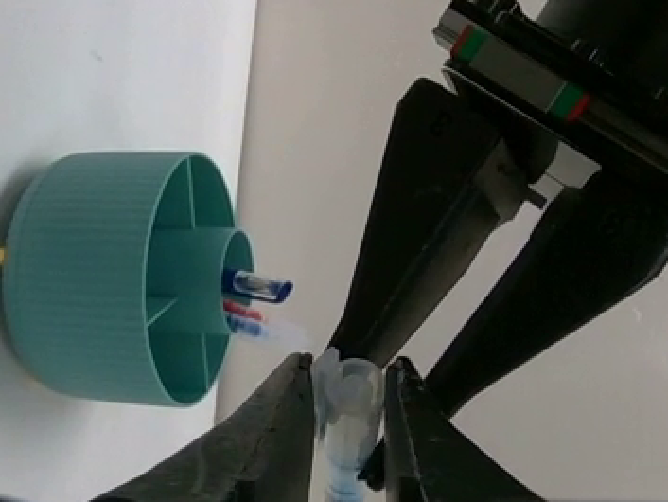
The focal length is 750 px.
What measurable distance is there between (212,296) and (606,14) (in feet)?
0.94

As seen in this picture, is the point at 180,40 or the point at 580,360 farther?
the point at 580,360

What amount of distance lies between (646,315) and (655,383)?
6.6cm

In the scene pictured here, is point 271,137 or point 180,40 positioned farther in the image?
point 271,137

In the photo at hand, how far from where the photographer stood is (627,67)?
0.16 m

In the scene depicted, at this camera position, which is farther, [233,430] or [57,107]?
[57,107]

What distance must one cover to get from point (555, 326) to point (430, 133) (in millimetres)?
48

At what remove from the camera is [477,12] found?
159mm

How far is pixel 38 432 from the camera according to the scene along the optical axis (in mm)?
450

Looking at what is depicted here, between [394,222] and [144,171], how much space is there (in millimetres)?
275

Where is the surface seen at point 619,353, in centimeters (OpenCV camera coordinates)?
(27.7, 9.9, 70.1)

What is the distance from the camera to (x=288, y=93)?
2.750 feet

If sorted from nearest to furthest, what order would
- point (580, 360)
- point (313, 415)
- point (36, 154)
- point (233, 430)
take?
point (233, 430)
point (313, 415)
point (36, 154)
point (580, 360)

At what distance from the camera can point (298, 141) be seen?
824 mm

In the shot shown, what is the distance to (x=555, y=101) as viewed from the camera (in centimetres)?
15.1

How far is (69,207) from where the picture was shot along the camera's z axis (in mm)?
393

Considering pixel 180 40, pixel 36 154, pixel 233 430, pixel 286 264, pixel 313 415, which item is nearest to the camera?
pixel 233 430

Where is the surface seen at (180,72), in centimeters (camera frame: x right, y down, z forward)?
(-13.1, -15.2, 64.9)

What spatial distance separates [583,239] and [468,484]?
0.267ft

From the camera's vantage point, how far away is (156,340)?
45.1 centimetres

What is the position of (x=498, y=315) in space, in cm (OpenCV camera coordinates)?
(3.4, 1.3, 15.2)

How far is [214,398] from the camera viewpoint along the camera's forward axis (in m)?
0.77

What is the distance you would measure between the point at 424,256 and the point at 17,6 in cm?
35.7
